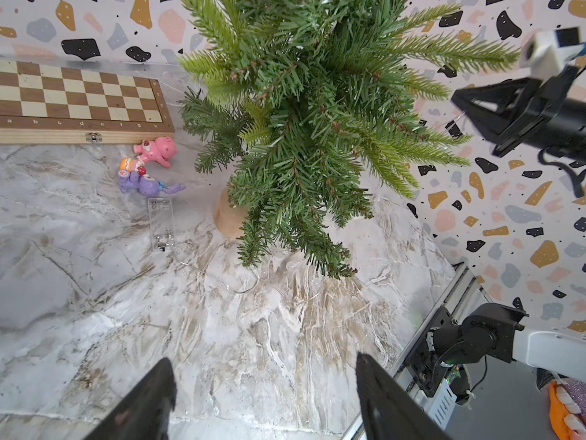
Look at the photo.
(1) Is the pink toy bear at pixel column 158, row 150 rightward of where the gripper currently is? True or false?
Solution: false
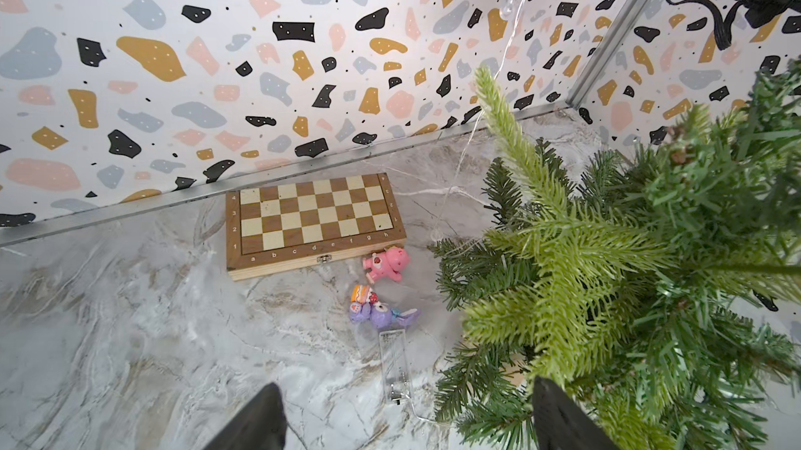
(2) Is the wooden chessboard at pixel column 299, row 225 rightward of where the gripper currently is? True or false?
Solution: false
